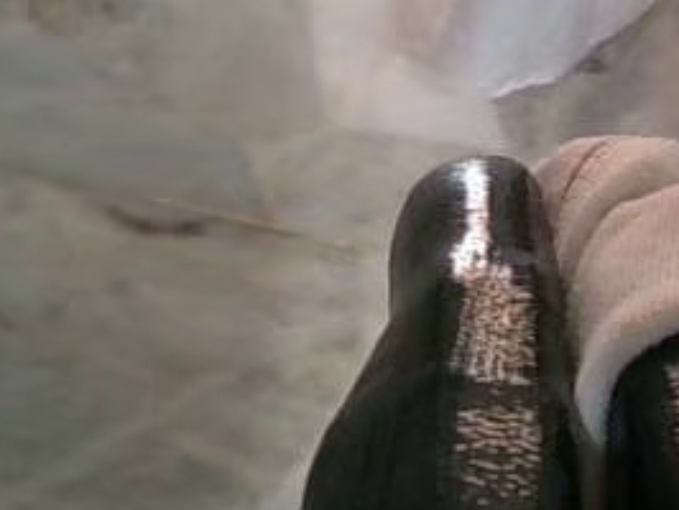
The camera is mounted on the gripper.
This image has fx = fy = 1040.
Tell me the depth offset from the spot at pixel (631, 437) to the spot at pixel (491, 62).
(A) 156.0 centimeters
(B) 83.4 centimeters

B

Has the spot at pixel (253, 164) got more than 61 centimeters of space between it and the camera?
(A) No
(B) Yes

B

Quick one: depth of the spot at pixel (522, 100)?
(A) 93.2 centimeters
(B) 187.8 centimeters

A

What is the distance between the spot at pixel (631, 437) and the spot at pixel (522, 100), measured point to point?
(A) 19.0 centimeters
(B) 194.6 centimeters
(C) 89.6 centimeters
(D) 41.3 centimeters

C

